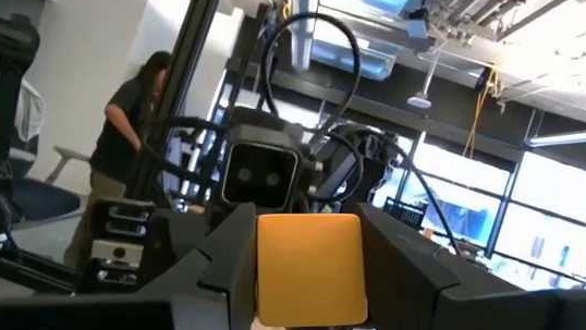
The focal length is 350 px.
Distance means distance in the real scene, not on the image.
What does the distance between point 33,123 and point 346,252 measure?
2.616 m

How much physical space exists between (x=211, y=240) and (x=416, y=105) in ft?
14.011

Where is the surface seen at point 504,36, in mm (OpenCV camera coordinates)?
(1892, -1149, 3182)

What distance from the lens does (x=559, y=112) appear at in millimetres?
4295

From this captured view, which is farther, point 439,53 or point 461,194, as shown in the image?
point 461,194

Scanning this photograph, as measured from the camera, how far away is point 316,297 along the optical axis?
0.092m

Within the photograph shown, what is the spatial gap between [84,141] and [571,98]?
5125 mm

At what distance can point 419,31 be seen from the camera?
9.993 ft

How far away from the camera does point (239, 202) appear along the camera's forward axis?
231 millimetres

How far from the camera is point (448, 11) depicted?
3.074m

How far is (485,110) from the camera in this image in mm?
4348

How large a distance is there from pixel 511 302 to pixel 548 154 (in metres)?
5.294

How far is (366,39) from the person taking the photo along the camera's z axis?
362.1cm

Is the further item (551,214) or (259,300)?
(551,214)

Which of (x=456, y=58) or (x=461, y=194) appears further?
(x=461, y=194)

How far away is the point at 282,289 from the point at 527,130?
5.125 m

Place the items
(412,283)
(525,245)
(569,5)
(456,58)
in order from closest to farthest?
(412,283) < (569,5) < (456,58) < (525,245)

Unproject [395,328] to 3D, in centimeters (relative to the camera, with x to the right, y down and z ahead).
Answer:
(2.3, 3.7, 8.0)

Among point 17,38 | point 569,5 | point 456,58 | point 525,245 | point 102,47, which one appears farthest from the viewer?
point 525,245

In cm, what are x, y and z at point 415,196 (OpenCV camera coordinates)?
(146.0, 37.6, 427.3)

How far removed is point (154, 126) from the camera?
55.8 centimetres

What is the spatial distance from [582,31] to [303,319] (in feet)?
12.903

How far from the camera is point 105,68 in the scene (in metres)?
3.319
